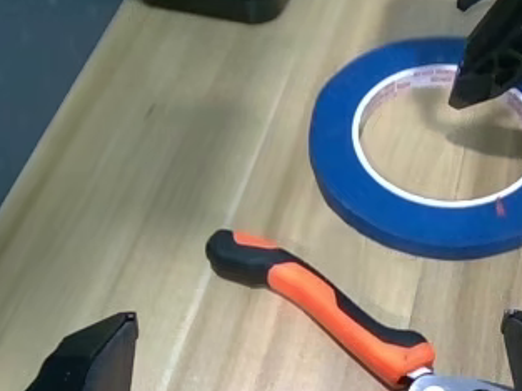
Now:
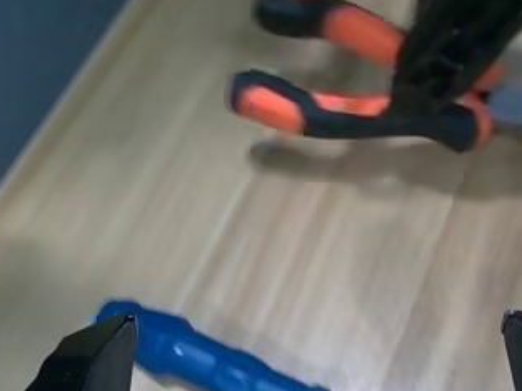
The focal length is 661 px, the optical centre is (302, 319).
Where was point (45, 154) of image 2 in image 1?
out of view
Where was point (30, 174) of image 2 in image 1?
out of view
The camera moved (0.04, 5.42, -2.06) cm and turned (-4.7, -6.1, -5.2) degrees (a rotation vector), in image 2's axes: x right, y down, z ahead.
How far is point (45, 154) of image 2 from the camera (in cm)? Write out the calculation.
Match in image 1: out of view, so can't triangulate
Depth by eye ≈ 30.9 cm
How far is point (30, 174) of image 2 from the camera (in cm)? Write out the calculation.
Match in image 1: out of view, so can't triangulate
Depth by eye ≈ 30.4 cm
